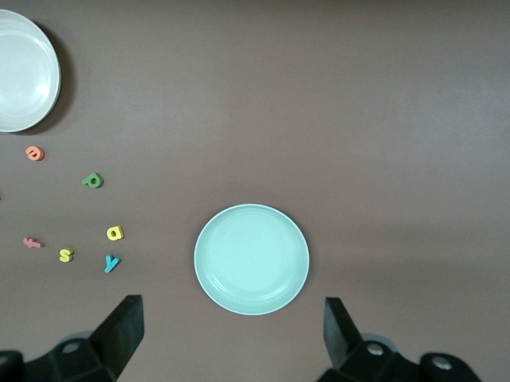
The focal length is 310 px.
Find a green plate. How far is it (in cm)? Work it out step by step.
Pixel: (251, 258)
Opposite edges: (194, 259), (309, 259)
Size in the image = 309 - 194 = 115 px
Real size: about 20.1 cm
Distance from the camera = focal length * real size / size in the image = 310 * 20.1 / 115 = 54.2 cm
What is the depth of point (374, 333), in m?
0.553
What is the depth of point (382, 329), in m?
0.551
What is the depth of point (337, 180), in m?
0.527
